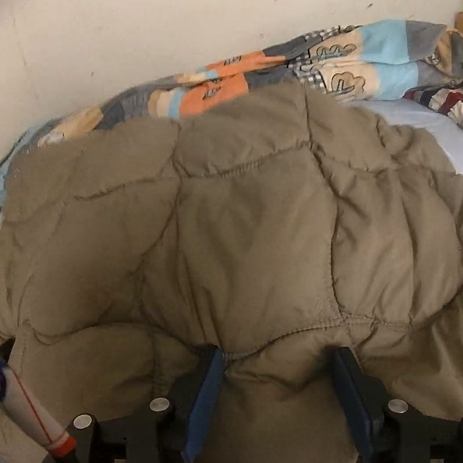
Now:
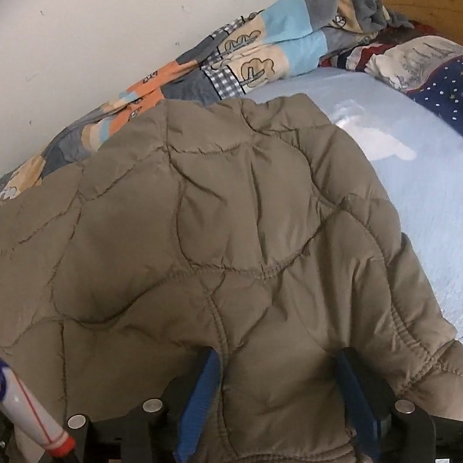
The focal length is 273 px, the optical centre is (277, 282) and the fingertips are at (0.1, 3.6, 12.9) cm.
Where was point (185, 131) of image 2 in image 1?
[335, 133]
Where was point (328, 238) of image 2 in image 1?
out of view
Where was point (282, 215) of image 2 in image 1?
[437, 263]
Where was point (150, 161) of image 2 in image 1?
[296, 157]
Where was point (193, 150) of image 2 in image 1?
[343, 160]
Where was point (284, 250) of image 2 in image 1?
[435, 302]
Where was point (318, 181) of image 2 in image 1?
[462, 234]
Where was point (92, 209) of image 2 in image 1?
[203, 192]
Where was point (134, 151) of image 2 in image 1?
[269, 135]
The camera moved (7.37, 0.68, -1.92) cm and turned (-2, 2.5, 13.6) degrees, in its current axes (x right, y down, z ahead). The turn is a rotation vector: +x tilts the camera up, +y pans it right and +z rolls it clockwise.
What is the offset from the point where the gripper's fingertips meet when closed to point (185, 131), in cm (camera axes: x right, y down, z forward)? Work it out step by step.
In image 1: (335, 133)
Lens distortion: too large to triangulate
Estimated depth ≈ 17.1 cm
Right of the camera ≈ -6.8 cm
Down from the camera ≈ -11.1 cm
From the fingertips = (right, down, depth) − fingertips = (-6.8, -11.1, 17.1) − (0.1, 3.6, 12.9) = (-6.9, -14.7, 4.2) cm
Between the fingers? no
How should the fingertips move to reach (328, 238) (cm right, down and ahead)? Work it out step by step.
In image 1: out of view, so can't triangulate
Estimated depth ≈ 13.5 cm
Right of the camera = (x − centre x) × depth / focal length = (328 − 277) × 13.5 / 273 = 2.5 cm
Down from the camera = (y − centre y) × depth / focal length = (238 − 282) × 13.5 / 273 = -2.2 cm
From the fingertips = (right, down, depth) − fingertips = (2.5, -2.2, 13.5) − (0.1, 3.6, 12.9) = (2.4, -5.8, 0.6) cm
Between the fingers? no
